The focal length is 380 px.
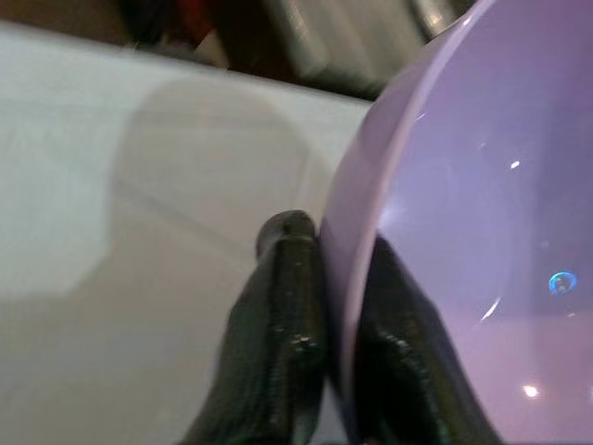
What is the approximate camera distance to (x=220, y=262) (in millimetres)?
130

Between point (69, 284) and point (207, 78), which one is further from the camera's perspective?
point (207, 78)

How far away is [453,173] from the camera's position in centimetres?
12.9

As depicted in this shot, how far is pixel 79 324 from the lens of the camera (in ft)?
0.305

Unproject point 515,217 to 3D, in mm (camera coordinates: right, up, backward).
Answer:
(86, 0, -147)

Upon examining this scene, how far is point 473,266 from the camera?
5.73 inches

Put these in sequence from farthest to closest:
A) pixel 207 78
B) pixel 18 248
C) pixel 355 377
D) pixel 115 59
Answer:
pixel 207 78
pixel 115 59
pixel 18 248
pixel 355 377

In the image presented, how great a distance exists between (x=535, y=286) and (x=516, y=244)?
0.071ft

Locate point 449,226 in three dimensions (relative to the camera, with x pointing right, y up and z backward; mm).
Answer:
(55, -3, -135)

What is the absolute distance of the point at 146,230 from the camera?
4.54 inches

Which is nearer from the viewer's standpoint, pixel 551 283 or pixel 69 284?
pixel 69 284

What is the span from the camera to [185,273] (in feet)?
0.390

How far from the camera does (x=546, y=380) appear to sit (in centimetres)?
15.3

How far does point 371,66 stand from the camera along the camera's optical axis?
0.317 meters

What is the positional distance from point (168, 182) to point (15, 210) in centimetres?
4.5

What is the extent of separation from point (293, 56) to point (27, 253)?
24.0 centimetres

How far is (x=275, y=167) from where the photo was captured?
0.576 feet

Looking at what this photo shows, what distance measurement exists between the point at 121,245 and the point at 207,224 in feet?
0.104

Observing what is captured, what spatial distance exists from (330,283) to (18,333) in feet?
0.235

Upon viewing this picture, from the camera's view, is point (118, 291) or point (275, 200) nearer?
point (118, 291)

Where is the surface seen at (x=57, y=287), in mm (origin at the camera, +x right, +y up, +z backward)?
(-59, -17, -93)

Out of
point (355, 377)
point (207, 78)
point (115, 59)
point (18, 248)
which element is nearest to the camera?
point (355, 377)
